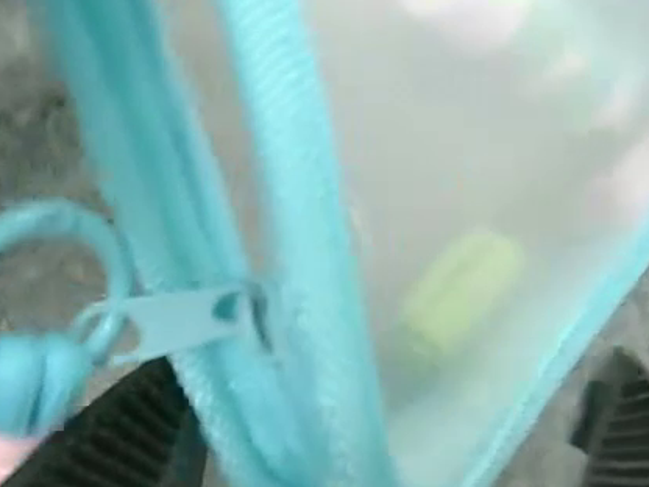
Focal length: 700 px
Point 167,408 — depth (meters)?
0.107

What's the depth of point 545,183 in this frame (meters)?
0.232

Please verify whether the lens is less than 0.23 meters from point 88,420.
yep

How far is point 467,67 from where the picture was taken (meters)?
0.219

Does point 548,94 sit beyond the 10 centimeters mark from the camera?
yep

